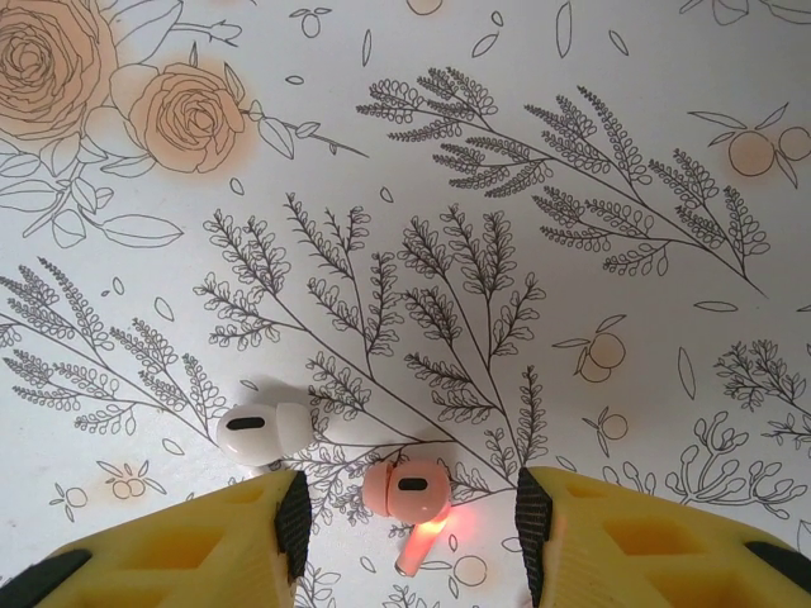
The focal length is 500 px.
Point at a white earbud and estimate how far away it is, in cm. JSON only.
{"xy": [257, 433], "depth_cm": 11.7}
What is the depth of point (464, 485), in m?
0.131
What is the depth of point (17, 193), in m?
0.125
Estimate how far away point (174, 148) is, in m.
0.123
